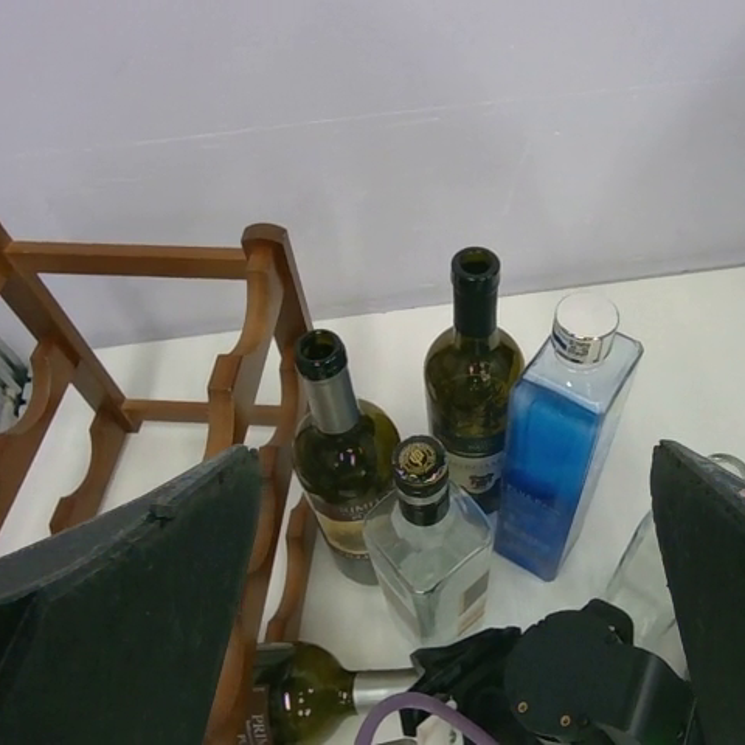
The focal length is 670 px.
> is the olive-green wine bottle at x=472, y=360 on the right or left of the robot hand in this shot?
right
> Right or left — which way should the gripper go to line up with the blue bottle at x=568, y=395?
right
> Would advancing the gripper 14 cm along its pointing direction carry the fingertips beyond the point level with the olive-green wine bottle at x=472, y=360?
no
